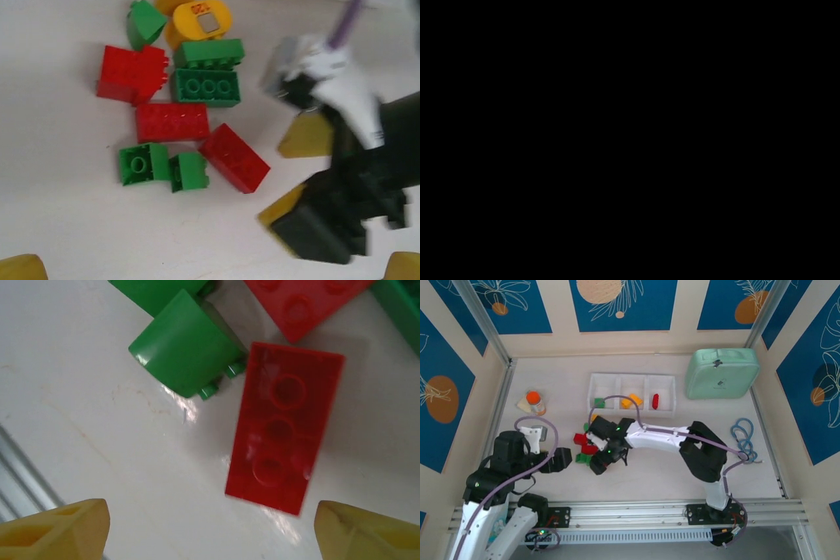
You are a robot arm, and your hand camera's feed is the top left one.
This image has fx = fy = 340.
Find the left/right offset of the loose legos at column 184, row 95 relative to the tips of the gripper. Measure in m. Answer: left by 0.026 m
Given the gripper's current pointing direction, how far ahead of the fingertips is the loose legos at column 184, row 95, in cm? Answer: 23.5 cm
